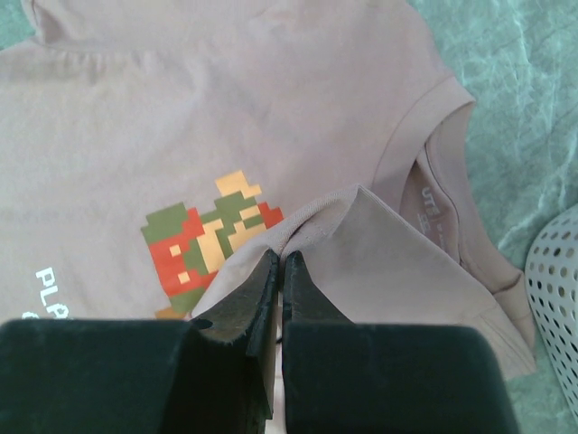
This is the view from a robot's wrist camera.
Question: Depth-wise, which is further back, the point at [550, 308] or the point at [446, 148]?
Answer: The point at [446, 148]

Question: distance the point at [446, 148] and the point at [186, 228]
(Unit: m)
Answer: About 0.196 meters

Question: Please tell me the depth of the point at [510, 381] as seen from the camera. (Unit: m)
Answer: About 0.264 meters

Question: I'd like the distance from the camera to the point at [517, 252]. (Unit: m)
Answer: About 0.261 meters

